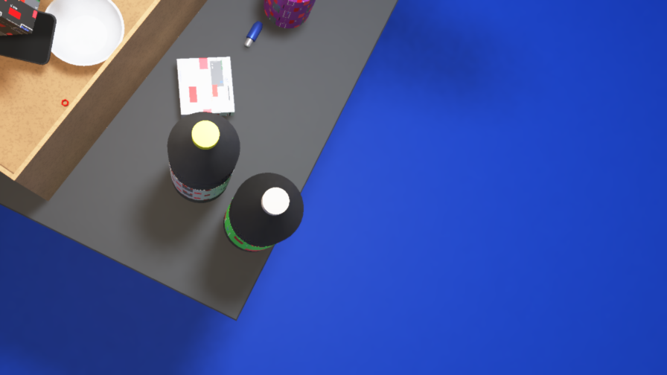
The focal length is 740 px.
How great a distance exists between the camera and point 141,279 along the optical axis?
1.95 meters

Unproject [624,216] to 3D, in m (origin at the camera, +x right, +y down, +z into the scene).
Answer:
(0.879, 0.086, 2.238)

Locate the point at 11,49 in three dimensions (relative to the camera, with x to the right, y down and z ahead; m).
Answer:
(-0.460, -0.197, 1.059)

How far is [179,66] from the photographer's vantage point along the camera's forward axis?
44.09 inches

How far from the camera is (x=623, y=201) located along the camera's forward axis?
2244 mm

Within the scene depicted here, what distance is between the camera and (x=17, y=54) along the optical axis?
41.80 inches

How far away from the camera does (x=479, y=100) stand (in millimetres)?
2196

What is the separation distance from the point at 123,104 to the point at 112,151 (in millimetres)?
73

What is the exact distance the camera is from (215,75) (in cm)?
112.9

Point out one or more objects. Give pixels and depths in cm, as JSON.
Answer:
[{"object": "bowl", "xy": [85, 30], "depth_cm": 112.0}, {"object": "plug", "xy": [253, 33], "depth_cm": 116.1}, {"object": "bottle", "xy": [202, 155], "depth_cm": 85.8}, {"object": "box", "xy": [205, 85], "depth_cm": 112.4}]

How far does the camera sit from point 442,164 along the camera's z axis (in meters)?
2.15

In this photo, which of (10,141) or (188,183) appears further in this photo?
(10,141)

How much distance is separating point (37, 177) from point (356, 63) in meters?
0.52

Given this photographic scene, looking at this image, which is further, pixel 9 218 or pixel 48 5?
pixel 9 218

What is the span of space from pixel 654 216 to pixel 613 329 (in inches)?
14.61

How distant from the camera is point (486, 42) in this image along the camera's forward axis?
2.22 meters

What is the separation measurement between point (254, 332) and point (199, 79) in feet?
3.35

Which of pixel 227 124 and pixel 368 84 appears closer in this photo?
pixel 227 124
